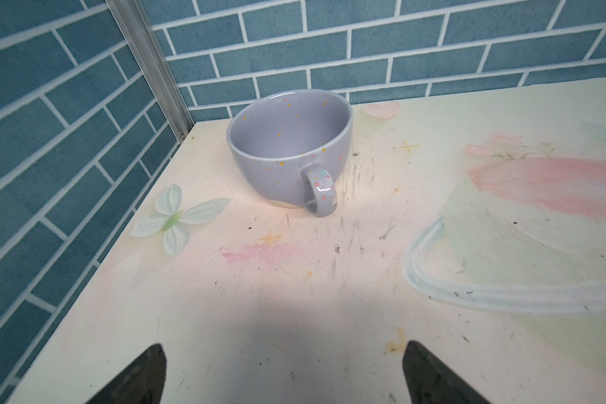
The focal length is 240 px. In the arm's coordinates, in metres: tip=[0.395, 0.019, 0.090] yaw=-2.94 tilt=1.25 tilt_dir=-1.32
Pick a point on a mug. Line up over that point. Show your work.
Mug: pixel (290, 134)
Where the gripper would land: (298, 398)
Error right in the image ≈ 0.007 m (measured parallel to the ground, though from here the point appears left of the landing spot)
Error up in the image ≈ 0.236 m
Image right, in the arm's axes = (cos(yaw), sin(yaw)) = (cos(-2.94), sin(-2.94)) = (-0.980, -0.200)
Image up, in the arm's axes = (-sin(yaw), cos(yaw)) = (0.200, -0.980)
Move = error right × image right + error up × image up = 0.007 × (-0.980, -0.200) + 0.236 × (0.200, -0.980) = (0.040, -0.233) m
Target = tip + move = (0.395, 0.019) + (0.040, -0.233) = (0.435, -0.214) m
Distance to move = √(0.040² + (-0.233)²) = 0.236 m
Lined up before the move (within 0.02 m)? 0.236 ≥ 0.02, so no
